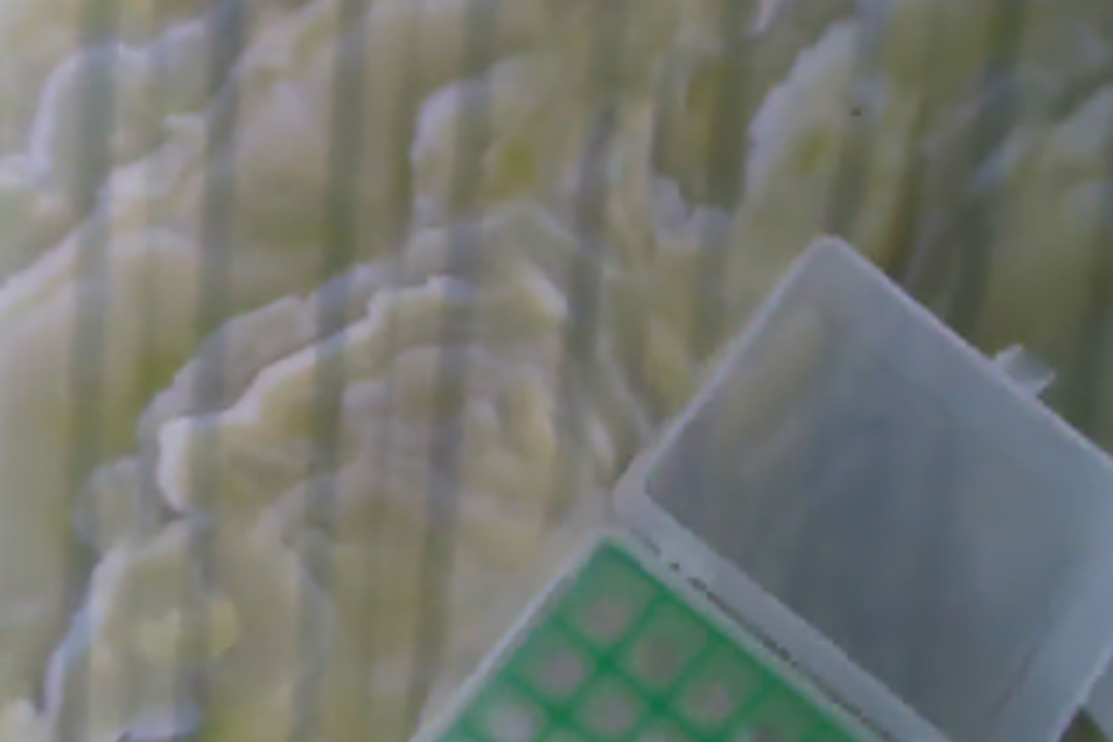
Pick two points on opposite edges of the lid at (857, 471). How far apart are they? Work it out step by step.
Actual span ≈ 14.6 cm
Edge pixels: (722, 361), (1100, 668)
Apparent span = sqrt((1100 - 722)^2 + (668 - 361)^2) = 487 px
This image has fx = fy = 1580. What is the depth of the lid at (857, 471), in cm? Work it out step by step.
Depth = focal length * actual span / apparent span = 1580 * 14.6 / 487 = 47.4 cm
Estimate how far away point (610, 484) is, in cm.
50.8
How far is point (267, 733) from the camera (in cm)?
53.1
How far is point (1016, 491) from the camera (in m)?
0.50
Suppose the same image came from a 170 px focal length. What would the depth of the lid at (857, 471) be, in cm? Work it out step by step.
Depth = focal length * actual span / apparent span = 170 * 14.6 / 487 = 5.1 cm
